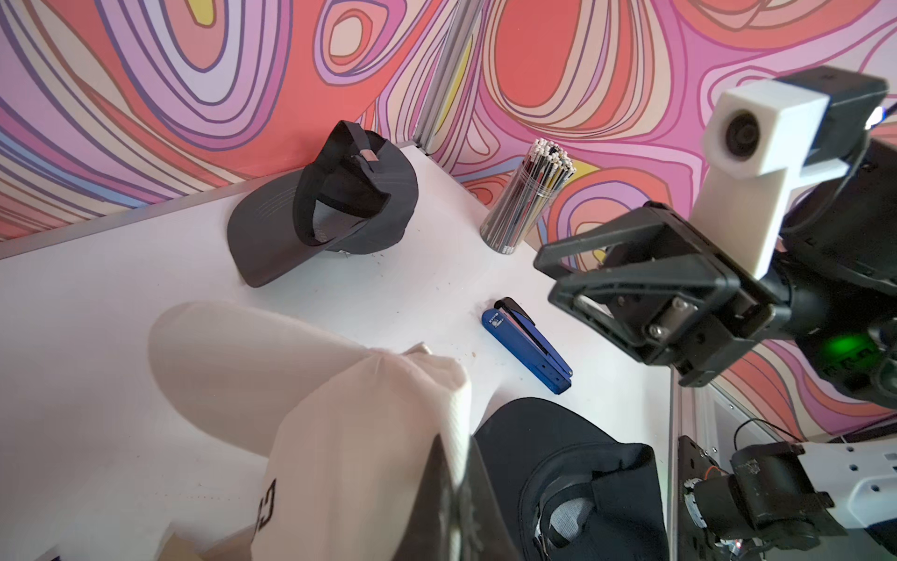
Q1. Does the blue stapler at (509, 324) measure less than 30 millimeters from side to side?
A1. No.

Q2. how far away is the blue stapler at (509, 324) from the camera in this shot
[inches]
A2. Roughly 18.3 inches.

